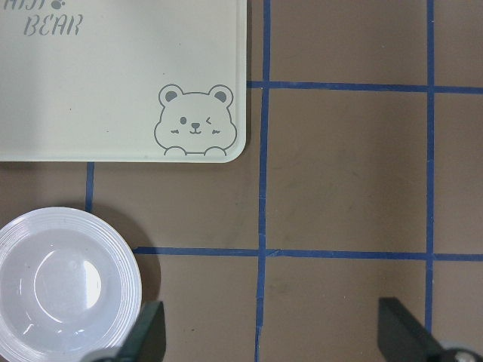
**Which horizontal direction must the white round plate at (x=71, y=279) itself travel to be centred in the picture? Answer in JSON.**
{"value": "right"}

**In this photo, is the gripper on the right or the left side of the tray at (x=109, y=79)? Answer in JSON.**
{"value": "right"}

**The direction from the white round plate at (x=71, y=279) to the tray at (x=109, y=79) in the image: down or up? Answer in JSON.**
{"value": "up"}

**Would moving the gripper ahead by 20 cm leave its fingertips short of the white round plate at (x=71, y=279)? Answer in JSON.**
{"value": true}

